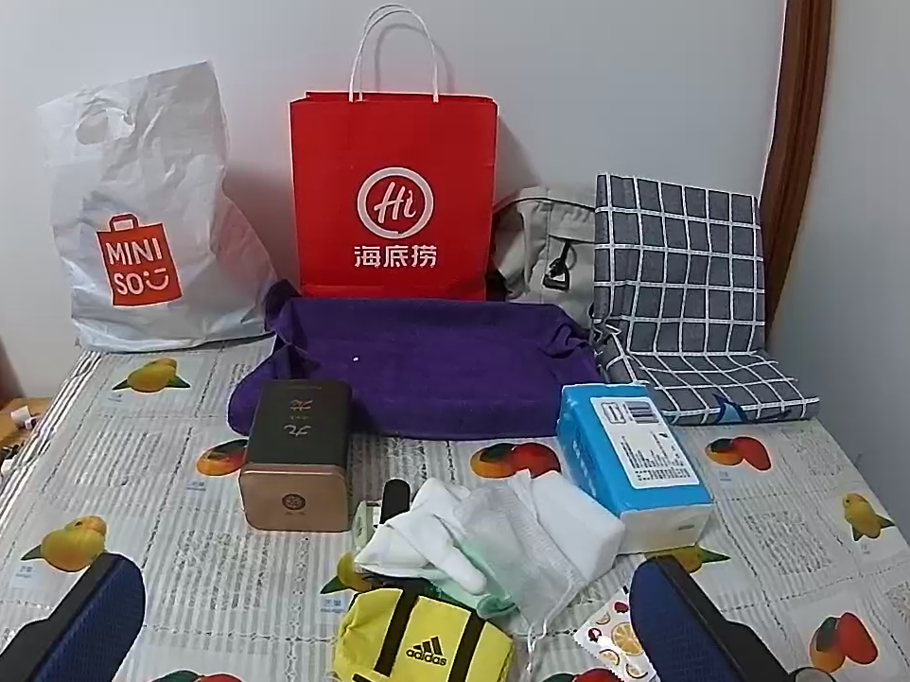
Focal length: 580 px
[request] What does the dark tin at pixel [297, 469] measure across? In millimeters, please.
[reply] Just about 78 mm.
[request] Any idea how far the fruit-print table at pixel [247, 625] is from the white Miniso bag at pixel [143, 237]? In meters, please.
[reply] Around 0.394 m, point to point.
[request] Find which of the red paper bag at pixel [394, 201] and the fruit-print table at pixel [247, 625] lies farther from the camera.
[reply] Looks like the red paper bag.
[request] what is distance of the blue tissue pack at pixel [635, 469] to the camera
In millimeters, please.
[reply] Looks like 426 mm.
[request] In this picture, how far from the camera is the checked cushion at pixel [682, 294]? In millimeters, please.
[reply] Somewhere near 644 mm.
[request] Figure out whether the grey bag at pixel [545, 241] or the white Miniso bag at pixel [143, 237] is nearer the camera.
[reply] Closer: the white Miniso bag
